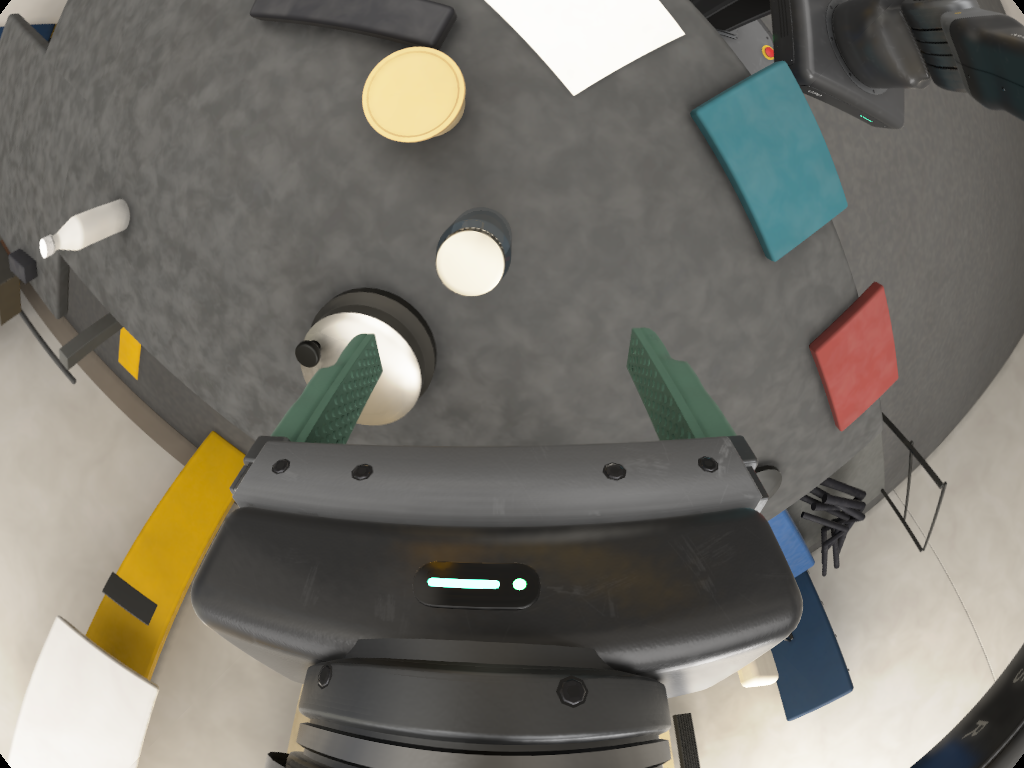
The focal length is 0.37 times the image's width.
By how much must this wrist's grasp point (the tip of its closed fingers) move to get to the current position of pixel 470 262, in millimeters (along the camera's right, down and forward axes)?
(-34, -96, 172)

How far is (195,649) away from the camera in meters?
1.07

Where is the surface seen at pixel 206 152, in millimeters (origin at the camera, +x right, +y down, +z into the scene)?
(-448, -339, 355)

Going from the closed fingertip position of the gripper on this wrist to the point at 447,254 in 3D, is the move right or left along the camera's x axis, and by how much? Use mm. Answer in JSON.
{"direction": "left", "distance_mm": 55}

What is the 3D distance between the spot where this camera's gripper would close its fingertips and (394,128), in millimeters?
298

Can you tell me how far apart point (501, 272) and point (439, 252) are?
0.197 feet

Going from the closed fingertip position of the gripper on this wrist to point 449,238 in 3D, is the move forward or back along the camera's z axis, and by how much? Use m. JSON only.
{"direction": "forward", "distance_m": 0.159}

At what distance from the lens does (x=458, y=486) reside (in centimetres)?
6.9

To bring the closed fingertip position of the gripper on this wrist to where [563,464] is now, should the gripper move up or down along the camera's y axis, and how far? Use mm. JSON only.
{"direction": "down", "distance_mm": 31}

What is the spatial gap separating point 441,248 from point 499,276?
6.0cm

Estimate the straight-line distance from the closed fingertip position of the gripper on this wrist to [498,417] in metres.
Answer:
0.45

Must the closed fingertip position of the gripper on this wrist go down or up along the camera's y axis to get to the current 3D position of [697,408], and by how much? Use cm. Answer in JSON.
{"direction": "down", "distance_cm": 2.3}

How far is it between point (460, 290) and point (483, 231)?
0.196 feet

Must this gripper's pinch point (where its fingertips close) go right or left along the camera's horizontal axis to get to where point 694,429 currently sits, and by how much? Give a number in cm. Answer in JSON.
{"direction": "right", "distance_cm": 5.6}

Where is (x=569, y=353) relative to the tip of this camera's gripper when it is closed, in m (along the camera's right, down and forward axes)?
(0.087, -0.029, 0.383)

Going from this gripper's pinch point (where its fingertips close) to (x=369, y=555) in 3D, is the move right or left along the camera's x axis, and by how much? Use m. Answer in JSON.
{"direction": "left", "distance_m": 0.019}

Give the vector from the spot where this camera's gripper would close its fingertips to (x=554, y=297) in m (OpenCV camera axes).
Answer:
(0.061, -0.101, 0.336)

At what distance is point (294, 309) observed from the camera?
503 millimetres

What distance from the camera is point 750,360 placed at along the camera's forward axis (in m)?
0.55

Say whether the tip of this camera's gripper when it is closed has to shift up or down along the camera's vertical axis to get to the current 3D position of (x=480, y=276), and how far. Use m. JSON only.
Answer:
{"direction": "up", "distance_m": 0.085}
